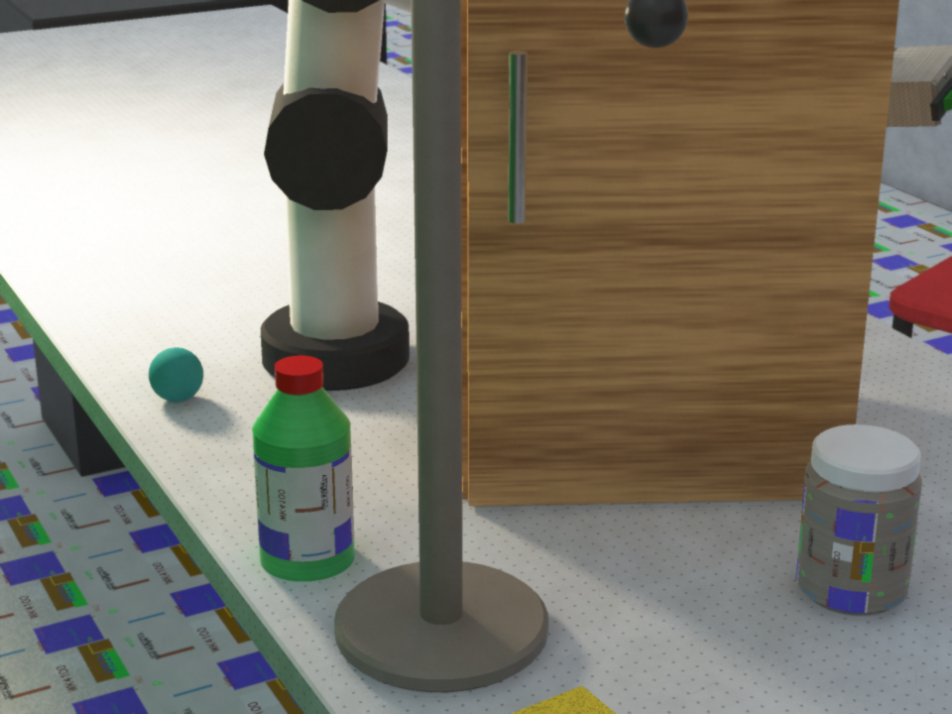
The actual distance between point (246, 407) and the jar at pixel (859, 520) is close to 1.7 feet.
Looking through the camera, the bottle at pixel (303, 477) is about 3.4 feet away.
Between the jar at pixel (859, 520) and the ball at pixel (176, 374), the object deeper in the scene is the ball.
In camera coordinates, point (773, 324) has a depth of 3.7 feet.
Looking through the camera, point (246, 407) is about 4.3 feet away.
